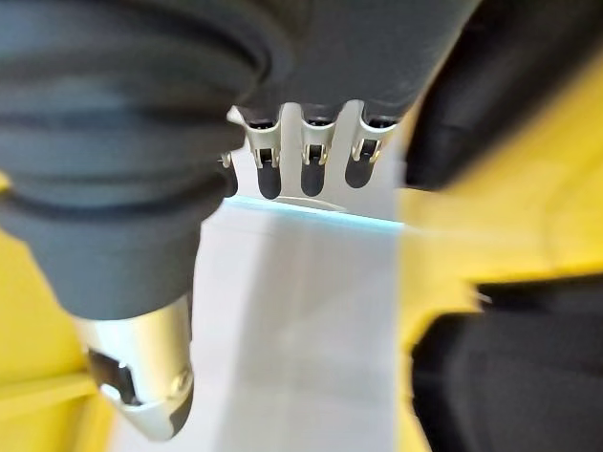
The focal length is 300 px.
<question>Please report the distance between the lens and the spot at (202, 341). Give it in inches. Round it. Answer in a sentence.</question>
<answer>Along the camera's viewing axis, the spot at (202, 341) is 26 inches out.</answer>
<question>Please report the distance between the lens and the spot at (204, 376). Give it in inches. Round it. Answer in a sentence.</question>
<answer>Along the camera's viewing axis, the spot at (204, 376) is 25 inches out.</answer>
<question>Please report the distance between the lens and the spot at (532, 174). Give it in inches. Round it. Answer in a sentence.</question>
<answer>Along the camera's viewing axis, the spot at (532, 174) is 11 inches out.</answer>
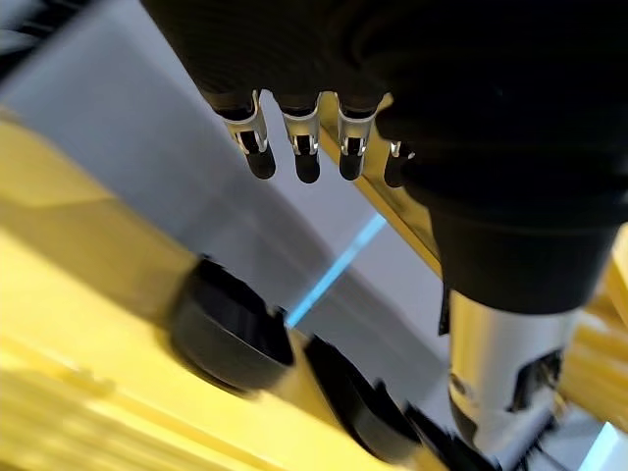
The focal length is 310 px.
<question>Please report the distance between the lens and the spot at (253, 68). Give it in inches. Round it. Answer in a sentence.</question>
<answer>Along the camera's viewing axis, the spot at (253, 68) is 3 inches out.</answer>
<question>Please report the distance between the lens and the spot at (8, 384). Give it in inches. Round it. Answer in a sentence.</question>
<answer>Along the camera's viewing axis, the spot at (8, 384) is 5 inches out.</answer>
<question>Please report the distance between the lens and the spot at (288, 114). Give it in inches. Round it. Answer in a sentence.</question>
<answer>Along the camera's viewing axis, the spot at (288, 114) is 6 inches out.</answer>
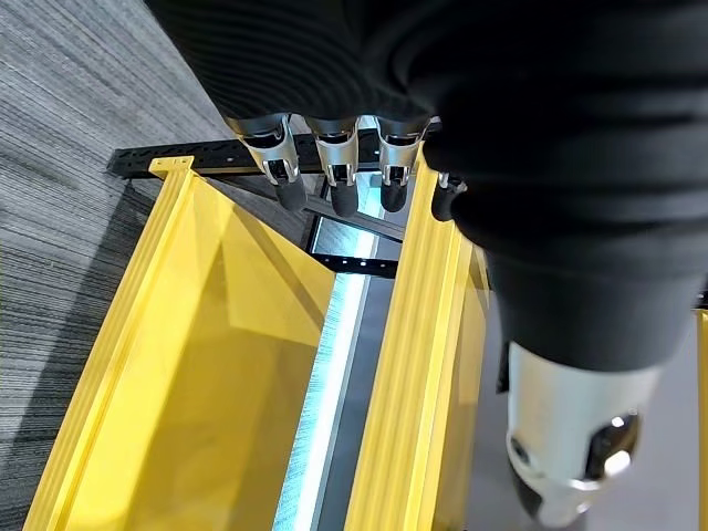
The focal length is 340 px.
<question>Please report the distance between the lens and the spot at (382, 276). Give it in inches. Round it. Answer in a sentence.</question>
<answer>Along the camera's viewing axis, the spot at (382, 276) is 32 inches out.</answer>
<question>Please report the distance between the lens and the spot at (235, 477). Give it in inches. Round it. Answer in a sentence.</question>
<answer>Along the camera's viewing axis, the spot at (235, 477) is 20 inches out.</answer>
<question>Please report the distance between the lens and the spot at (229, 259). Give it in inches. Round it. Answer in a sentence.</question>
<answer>Along the camera's viewing axis, the spot at (229, 259) is 19 inches out.</answer>
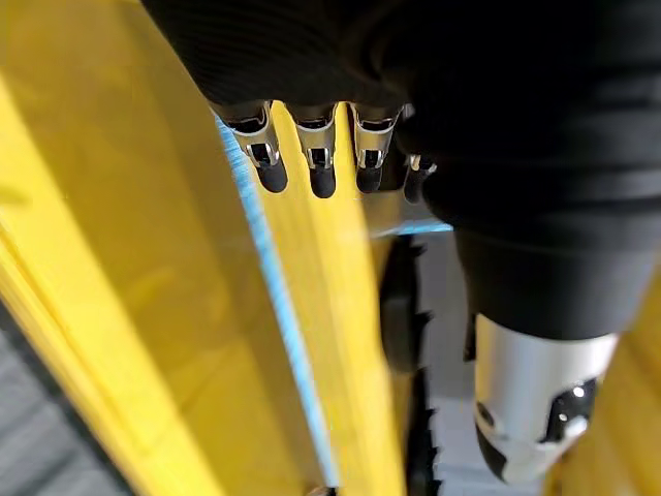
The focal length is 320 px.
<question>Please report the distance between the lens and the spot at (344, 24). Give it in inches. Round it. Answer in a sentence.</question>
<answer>Along the camera's viewing axis, the spot at (344, 24) is 2 inches out.</answer>
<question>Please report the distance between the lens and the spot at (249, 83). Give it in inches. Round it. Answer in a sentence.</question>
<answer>Along the camera's viewing axis, the spot at (249, 83) is 3 inches out.</answer>
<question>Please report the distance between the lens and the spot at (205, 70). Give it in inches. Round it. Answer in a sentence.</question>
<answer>Along the camera's viewing axis, the spot at (205, 70) is 3 inches out.</answer>
